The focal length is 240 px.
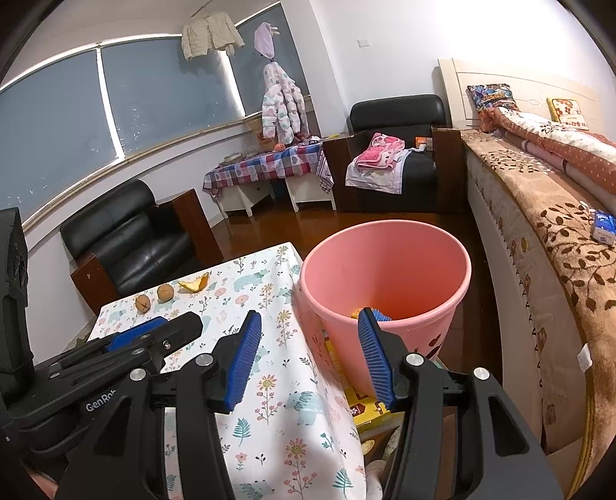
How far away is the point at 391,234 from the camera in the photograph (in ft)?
1.224

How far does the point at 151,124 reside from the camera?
1489 millimetres

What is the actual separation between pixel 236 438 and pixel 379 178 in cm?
144.2

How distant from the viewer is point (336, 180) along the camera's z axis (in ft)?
5.150

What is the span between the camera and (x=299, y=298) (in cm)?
33.0

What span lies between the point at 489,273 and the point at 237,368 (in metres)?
1.100

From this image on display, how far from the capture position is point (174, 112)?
165.8 cm

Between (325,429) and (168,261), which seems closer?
(325,429)

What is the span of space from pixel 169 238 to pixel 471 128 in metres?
2.263

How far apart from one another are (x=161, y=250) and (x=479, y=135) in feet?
6.590

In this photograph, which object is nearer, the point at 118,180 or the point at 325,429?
the point at 325,429

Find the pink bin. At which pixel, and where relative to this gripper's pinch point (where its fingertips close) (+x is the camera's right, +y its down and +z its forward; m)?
(385,284), offset (0.136, 0.019, 0.284)

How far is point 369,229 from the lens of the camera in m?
0.381

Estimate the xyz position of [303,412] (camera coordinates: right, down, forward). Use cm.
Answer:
(-0.5, 14.0, 17.7)

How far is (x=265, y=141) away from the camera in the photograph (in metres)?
1.937

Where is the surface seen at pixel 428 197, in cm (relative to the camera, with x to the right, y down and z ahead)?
(74.0, -34.8, 132.0)

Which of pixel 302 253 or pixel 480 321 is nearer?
pixel 480 321

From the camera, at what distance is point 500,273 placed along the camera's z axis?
0.585m
